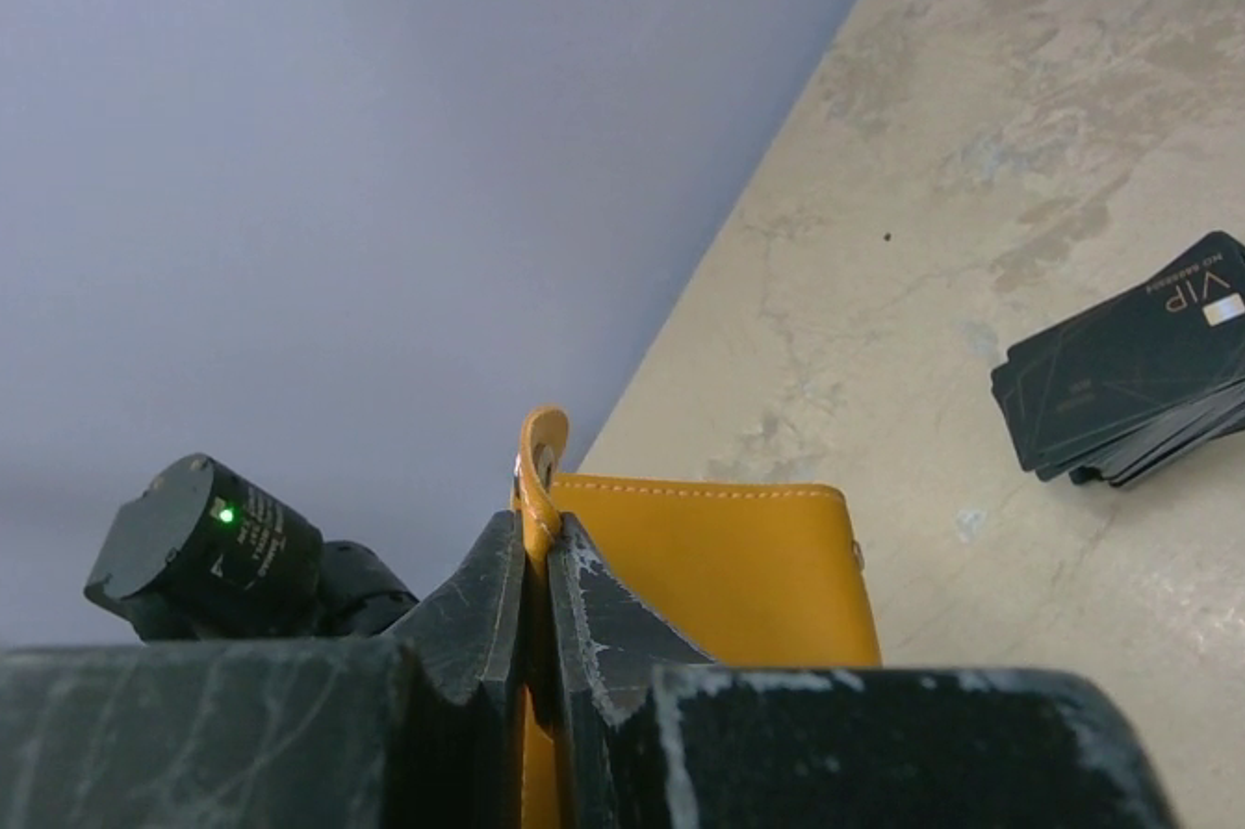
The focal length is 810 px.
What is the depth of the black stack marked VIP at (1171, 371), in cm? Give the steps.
Real size: about 6.3 cm
Edges: (1137, 286), (1201, 444)
Size in pixels = sqrt((1201 - 1137)^2 + (444 - 286)^2) = 170 px
Depth = focal length * real size / size in pixels = 810 * 6.3 / 170 = 30.0 cm
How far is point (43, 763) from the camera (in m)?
0.030
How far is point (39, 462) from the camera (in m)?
0.594
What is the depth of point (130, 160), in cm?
54.8
